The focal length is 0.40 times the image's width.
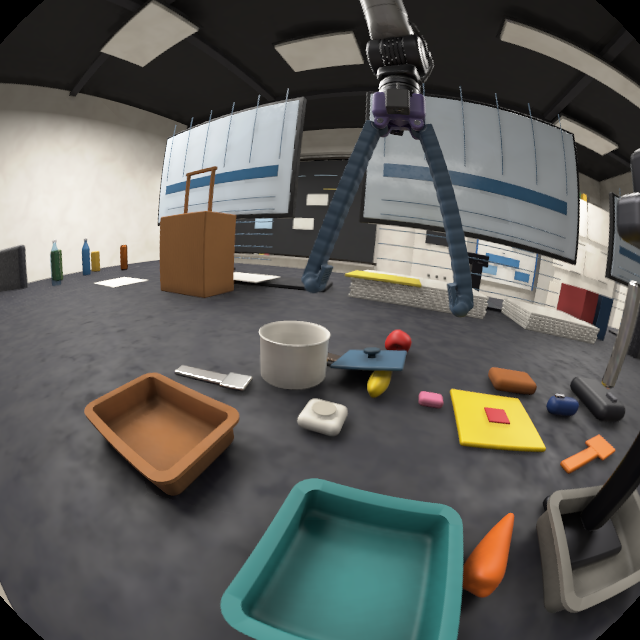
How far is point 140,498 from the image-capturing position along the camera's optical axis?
0.139 metres

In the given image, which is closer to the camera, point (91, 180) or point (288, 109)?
point (288, 109)

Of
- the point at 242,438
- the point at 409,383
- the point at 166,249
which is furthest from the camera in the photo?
the point at 166,249

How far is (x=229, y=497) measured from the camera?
167 millimetres

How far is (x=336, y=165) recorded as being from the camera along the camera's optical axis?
4163mm

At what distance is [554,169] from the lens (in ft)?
2.508

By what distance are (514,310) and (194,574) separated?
124.0 cm

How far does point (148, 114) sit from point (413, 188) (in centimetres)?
477.0

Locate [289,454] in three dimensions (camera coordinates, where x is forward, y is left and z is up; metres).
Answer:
(0.228, 0.030, -0.134)

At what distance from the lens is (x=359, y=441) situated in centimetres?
25.3

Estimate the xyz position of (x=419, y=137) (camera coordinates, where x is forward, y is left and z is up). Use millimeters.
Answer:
(282, -144, 264)

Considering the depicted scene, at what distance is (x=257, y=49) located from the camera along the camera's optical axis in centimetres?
172.1

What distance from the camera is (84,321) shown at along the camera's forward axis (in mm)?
491

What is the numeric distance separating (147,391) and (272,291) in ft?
2.517

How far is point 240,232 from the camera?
17.010 ft

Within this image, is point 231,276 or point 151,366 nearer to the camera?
point 151,366

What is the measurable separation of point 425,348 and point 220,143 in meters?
1.689

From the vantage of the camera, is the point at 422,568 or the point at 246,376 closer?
the point at 422,568

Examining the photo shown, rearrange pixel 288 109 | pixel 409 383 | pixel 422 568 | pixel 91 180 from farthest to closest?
pixel 91 180
pixel 288 109
pixel 409 383
pixel 422 568

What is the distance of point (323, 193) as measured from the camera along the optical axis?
4393 millimetres

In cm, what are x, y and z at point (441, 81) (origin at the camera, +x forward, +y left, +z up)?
(200.0, -158.7, 311.6)

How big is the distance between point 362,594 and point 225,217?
982mm

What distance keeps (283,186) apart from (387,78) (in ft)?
3.654
